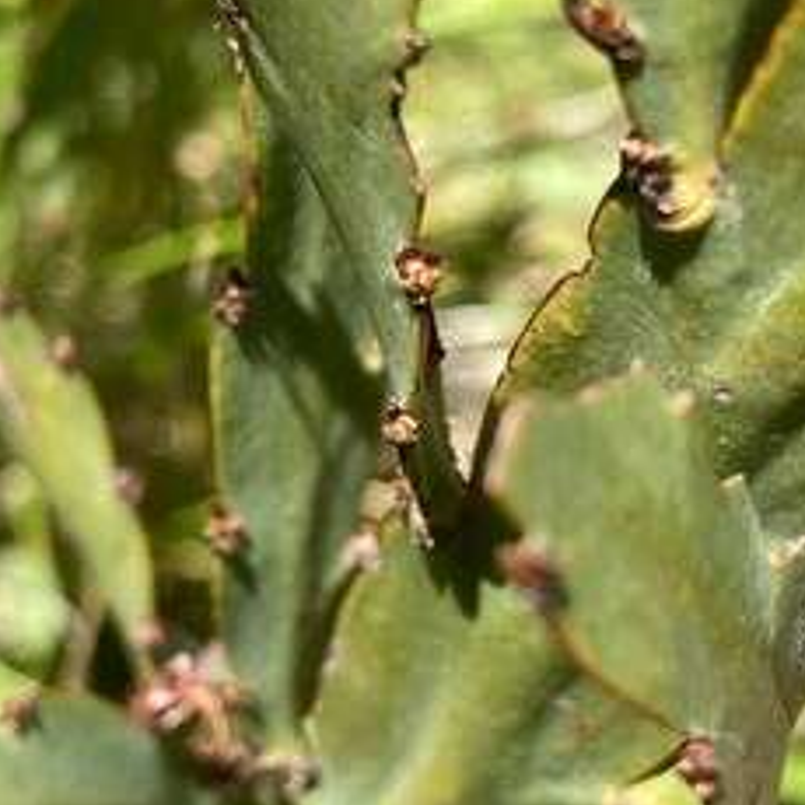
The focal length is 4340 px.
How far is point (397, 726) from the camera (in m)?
0.176
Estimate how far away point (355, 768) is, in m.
0.181
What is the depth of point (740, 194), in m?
0.150
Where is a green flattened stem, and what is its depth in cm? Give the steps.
Pixel: (670, 586)
Opposite edges: (561, 400), (775, 799)
Apparent size = √((775 - 561)² + (799 - 400)²) = 453 px
True size ≈ 1.6 cm
Depth = focal length · true size / apparent size = 4340 · 1.6 / 453 = 15.3 cm
